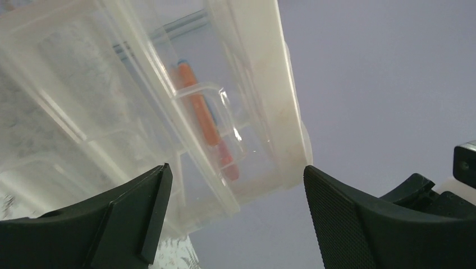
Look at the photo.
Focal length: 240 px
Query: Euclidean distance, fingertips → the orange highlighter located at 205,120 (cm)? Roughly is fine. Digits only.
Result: 8
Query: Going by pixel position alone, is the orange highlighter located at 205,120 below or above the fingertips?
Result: above
